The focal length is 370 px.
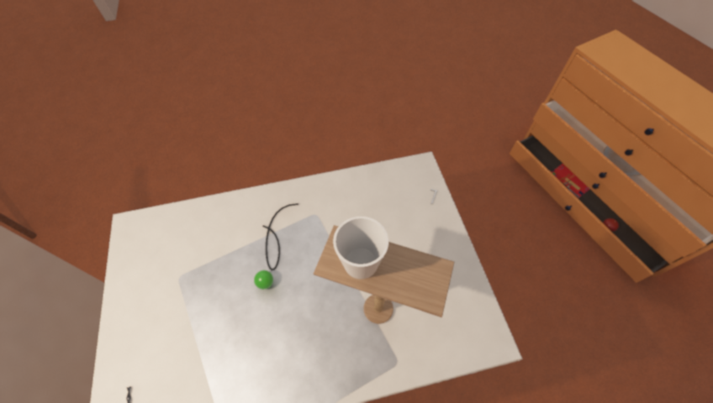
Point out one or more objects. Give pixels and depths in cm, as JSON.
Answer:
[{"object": "ball", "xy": [263, 280], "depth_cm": 75.3}, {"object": "cup", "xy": [361, 245], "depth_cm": 56.4}]

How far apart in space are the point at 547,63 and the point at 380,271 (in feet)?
7.789

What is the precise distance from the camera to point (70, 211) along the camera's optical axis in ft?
6.015

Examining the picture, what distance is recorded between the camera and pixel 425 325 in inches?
29.14

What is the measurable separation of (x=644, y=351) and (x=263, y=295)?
155.8cm

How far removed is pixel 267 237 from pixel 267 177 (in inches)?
44.64

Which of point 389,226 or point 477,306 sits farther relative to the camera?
point 389,226

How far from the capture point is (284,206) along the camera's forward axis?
0.880m

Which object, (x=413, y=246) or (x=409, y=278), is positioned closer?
(x=409, y=278)

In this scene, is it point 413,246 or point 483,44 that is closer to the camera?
point 413,246

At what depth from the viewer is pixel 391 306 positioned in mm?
752

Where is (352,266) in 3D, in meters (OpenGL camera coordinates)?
(-0.005, -0.085, -0.480)

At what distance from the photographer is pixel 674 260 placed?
4.987 feet

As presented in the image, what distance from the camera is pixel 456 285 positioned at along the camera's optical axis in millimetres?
781

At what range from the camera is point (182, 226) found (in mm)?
863

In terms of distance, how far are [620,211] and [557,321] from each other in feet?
1.849

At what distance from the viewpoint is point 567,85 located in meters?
1.581

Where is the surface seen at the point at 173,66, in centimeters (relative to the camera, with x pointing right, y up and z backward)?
(-117.9, 87.0, -238.5)
